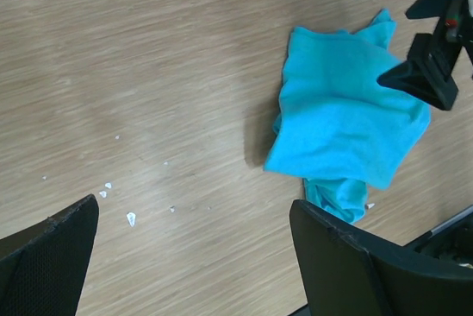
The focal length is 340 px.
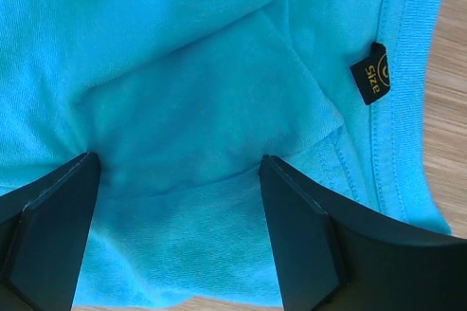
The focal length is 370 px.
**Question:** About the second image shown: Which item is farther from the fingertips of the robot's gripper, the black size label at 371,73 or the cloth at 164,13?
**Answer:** The black size label.

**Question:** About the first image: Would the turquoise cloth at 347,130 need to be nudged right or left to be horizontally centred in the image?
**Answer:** Left.

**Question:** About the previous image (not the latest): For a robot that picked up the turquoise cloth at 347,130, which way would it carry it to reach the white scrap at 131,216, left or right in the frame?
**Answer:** Left.

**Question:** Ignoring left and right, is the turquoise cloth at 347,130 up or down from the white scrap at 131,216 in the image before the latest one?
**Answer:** Up.

